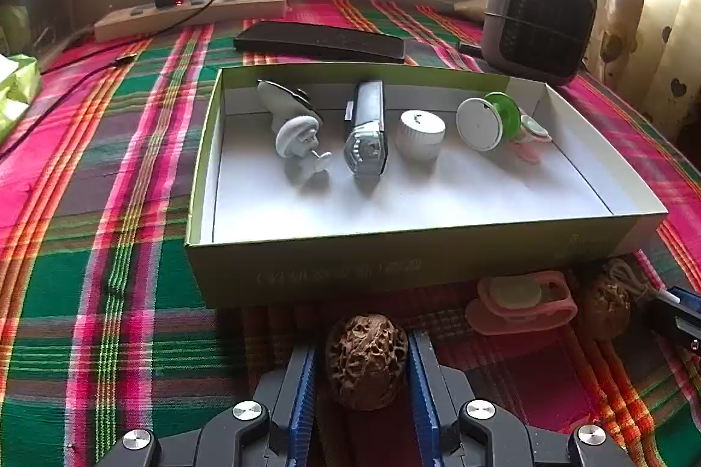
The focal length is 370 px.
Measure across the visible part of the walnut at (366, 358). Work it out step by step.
Real size: about 3.1 cm
Edges: (366, 314), (366, 411)
Size in the image = 411 - 314 = 97 px
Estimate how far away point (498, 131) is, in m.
0.205
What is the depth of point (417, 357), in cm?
10.0
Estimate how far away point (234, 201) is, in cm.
16.9
